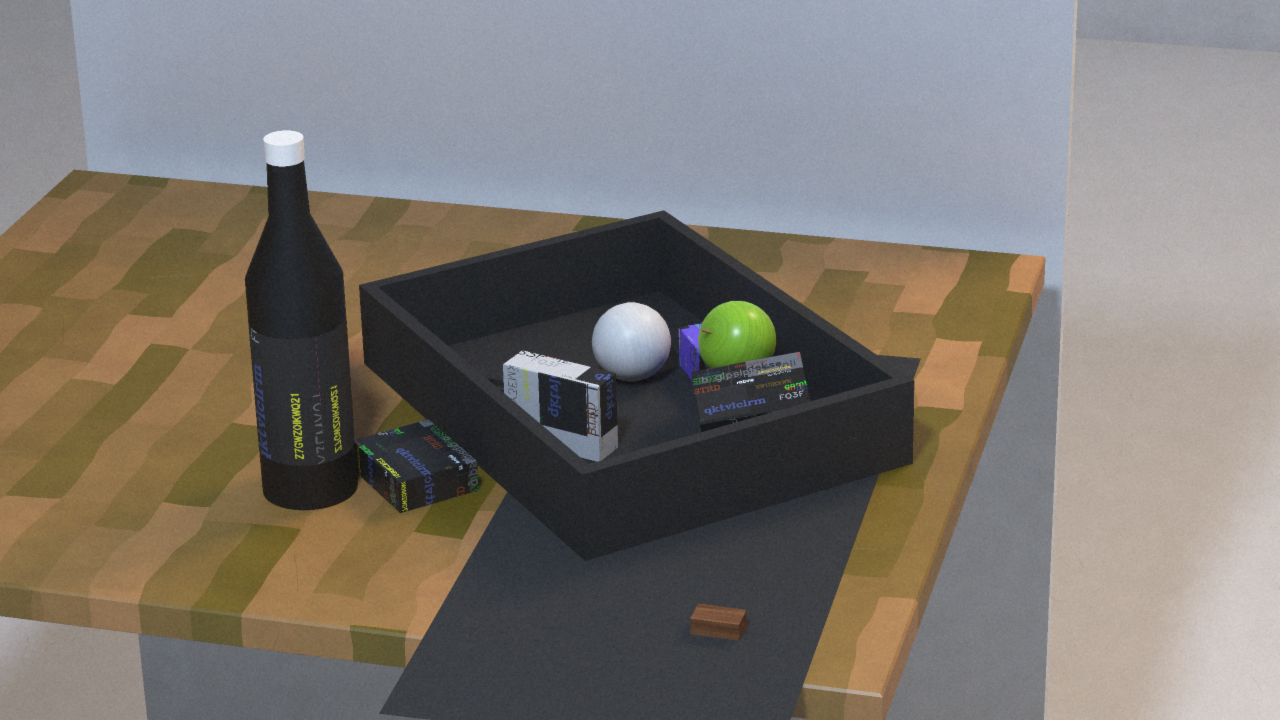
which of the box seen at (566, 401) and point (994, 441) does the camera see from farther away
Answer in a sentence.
Of the box seen at (566, 401) and point (994, 441), the more distant from the viewpoint is point (994, 441).
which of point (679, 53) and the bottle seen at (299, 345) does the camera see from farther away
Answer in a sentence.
Of point (679, 53) and the bottle seen at (299, 345), the more distant from the viewpoint is point (679, 53).
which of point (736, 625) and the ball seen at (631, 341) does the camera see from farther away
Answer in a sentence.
Of point (736, 625) and the ball seen at (631, 341), the more distant from the viewpoint is the ball seen at (631, 341).
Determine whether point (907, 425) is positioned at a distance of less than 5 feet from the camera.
No
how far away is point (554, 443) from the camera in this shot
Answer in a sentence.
Seen from the camera, point (554, 443) lies at a depth of 7.8 feet.
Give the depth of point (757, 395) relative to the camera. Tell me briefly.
Looking through the camera, point (757, 395) is about 8.1 feet away.
